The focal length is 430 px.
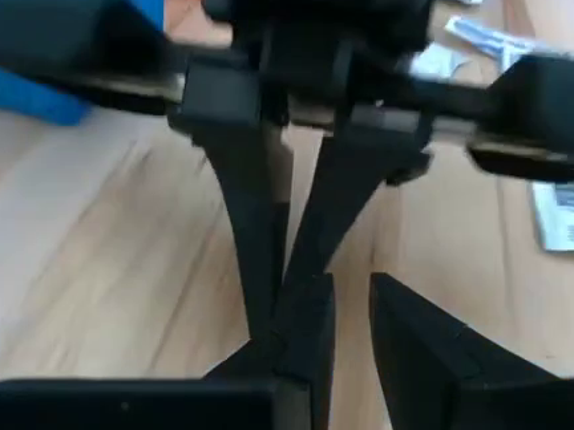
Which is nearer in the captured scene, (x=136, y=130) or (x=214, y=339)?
(x=214, y=339)

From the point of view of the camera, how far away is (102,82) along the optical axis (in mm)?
138

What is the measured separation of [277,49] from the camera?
5.01 inches

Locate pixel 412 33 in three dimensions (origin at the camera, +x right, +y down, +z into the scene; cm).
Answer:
(3.8, -5.4, 12.7)

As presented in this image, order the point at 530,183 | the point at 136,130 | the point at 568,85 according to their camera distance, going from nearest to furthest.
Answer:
the point at 568,85, the point at 530,183, the point at 136,130

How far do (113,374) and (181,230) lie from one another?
0.062m

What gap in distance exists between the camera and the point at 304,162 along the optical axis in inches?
8.34

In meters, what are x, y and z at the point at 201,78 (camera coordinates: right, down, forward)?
(-0.026, -0.042, 0.134)

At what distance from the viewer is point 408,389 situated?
75 mm

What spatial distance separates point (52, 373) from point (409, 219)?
0.482 feet

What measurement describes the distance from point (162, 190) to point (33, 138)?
0.076 m

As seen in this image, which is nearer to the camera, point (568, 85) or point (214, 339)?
point (568, 85)

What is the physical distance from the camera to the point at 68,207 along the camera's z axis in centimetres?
19.0

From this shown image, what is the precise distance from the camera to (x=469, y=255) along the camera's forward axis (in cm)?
17.6

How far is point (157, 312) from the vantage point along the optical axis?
158 mm

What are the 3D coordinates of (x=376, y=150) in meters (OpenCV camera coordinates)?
(0.027, -0.019, 0.126)

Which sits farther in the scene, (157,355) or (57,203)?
(57,203)

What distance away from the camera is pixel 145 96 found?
6.07 inches

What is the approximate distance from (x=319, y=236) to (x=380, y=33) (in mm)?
64

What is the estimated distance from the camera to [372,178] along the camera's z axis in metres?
0.130

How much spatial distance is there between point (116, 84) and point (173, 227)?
0.064 m

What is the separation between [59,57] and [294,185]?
0.355 ft

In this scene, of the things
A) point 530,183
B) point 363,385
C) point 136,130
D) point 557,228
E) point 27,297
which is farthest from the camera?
point 136,130
